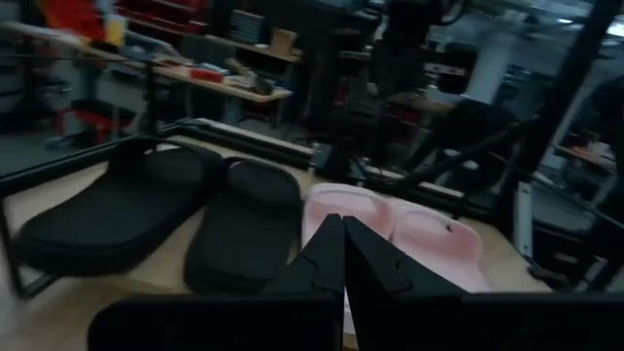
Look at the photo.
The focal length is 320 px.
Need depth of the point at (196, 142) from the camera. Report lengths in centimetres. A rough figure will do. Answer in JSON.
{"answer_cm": 71}
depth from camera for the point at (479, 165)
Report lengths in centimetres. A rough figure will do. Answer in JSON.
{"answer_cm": 68}
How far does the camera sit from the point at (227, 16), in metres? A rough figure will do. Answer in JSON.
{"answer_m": 3.63}
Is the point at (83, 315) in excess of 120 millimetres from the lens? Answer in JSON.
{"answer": true}
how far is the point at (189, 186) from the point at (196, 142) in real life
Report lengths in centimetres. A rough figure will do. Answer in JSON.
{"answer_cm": 40}
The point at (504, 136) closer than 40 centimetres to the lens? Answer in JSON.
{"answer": false}
